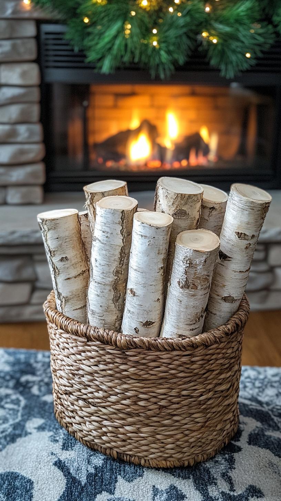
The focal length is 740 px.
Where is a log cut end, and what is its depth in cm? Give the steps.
Position in the image: (105, 186)
Edges: (83, 188), (126, 184)
Size in pixels = sqrt((126 - 83)^2 + (188 - 184)^2) = 43 px
Physical size ≈ 9.9 cm
Distance from the camera = focal length * physical size / size in pixels = 740 * 9.9 / 43 = 170.4 cm
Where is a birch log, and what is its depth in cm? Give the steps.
Position in the image: (236, 251)
Edges: (216, 327), (253, 186)
Size in pixels = sqrt((253 - 216)^2 + (327 - 186)^2) = 146 px
Physical size ≈ 31.0 cm
Distance from the camera = focal length * physical size / size in pixels = 740 * 31.0 / 146 = 157.1 cm
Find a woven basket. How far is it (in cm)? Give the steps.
Position in the image: (147, 390)
Edges: (52, 376), (236, 402)
Size in pixels = sqrt((236 - 52)^2 + (402 - 376)^2) = 186 px
Physical size ≈ 39.2 cm
Distance from the camera = focal length * physical size / size in pixels = 740 * 39.2 / 186 = 156.0 cm
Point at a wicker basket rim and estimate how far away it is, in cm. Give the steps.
Position in the image: (145, 341)
Edges: (46, 317), (240, 329)
Size in pixels = sqrt((240 - 46)^2 + (329 - 317)^2) = 194 px
Physical size ≈ 40.0 cm
Distance from the camera = focal length * physical size / size in pixels = 740 * 40.0 / 194 = 152.6 cm
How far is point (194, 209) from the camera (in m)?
1.56
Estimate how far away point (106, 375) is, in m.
1.53
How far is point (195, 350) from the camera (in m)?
1.50
